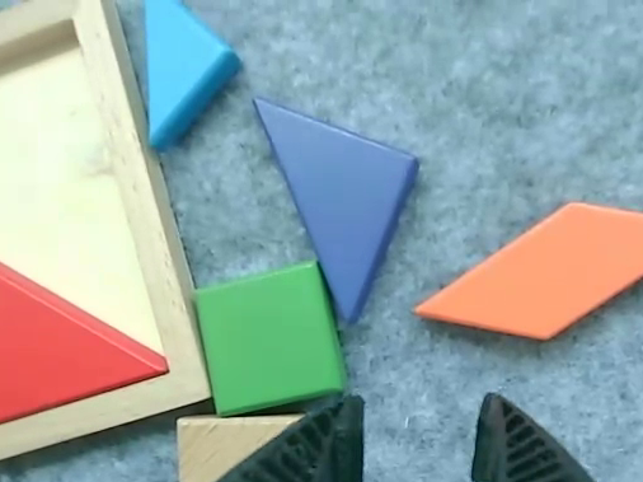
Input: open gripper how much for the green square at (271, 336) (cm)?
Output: Just about 3.7 cm.
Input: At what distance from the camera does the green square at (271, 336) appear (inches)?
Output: Around 6.1 in.
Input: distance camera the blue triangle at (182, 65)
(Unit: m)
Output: The depth is 0.160 m.
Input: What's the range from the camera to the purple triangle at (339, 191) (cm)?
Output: 15.5 cm, roughly.
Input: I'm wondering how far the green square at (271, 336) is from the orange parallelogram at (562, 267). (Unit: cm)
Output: Best guess: 8.0 cm.
